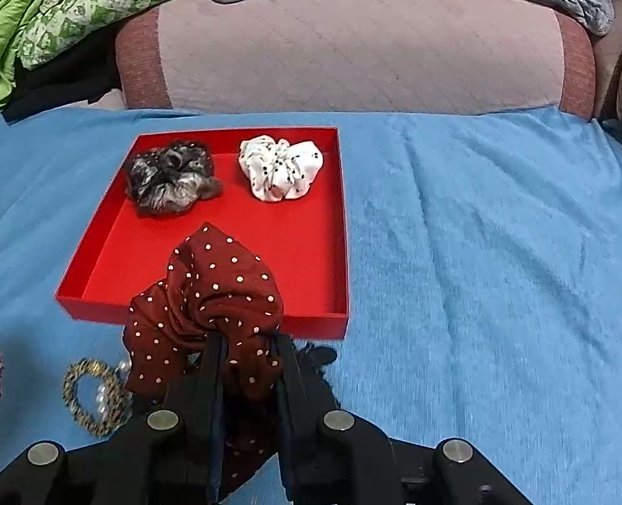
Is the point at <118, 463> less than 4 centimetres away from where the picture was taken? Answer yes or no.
no

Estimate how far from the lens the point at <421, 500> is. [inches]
approximately 2.7 inches

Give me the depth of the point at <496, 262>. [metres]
approximately 0.334 metres

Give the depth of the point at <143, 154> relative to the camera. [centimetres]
approximately 36.2 centimetres

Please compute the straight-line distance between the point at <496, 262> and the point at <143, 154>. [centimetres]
approximately 36.1 centimetres

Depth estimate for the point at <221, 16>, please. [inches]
approximately 18.1 inches

